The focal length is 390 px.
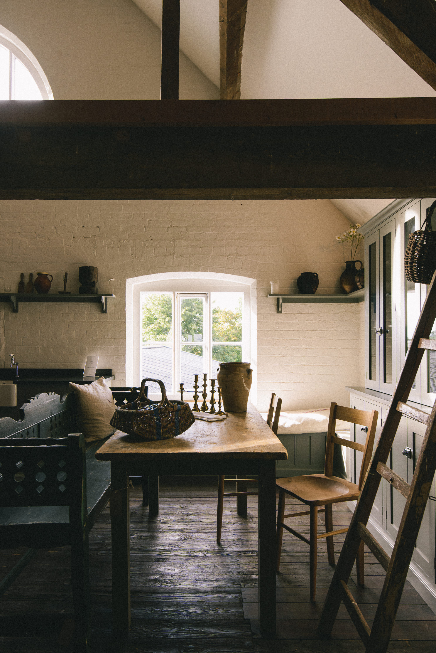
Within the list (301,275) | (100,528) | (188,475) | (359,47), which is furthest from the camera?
(301,275)

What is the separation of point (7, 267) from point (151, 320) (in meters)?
1.70

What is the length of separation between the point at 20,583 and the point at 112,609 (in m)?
0.63

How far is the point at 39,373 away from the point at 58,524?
3007 mm

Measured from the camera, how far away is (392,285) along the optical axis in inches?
109

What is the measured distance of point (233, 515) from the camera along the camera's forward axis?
10.1ft

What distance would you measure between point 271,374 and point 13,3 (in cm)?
497

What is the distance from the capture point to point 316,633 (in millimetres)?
1832

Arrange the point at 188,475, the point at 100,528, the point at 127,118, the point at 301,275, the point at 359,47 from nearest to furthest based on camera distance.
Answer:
the point at 127,118, the point at 188,475, the point at 359,47, the point at 100,528, the point at 301,275

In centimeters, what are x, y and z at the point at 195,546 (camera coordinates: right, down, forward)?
(-15, 144, 257)

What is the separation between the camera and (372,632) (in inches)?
58.4

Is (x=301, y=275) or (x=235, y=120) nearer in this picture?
(x=235, y=120)

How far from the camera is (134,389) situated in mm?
3383

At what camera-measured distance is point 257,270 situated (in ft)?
14.5

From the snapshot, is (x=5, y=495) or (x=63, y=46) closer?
(x=5, y=495)

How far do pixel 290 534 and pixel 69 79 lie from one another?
5025 mm

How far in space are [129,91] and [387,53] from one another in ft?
9.96

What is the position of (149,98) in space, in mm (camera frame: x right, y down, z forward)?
(-785, -2601, 4457)

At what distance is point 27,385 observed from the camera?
4074 mm

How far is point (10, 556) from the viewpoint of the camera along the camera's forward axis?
8.13ft

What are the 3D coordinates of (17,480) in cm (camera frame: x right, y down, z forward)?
(-137, 105, 267)

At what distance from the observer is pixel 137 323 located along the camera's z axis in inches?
187
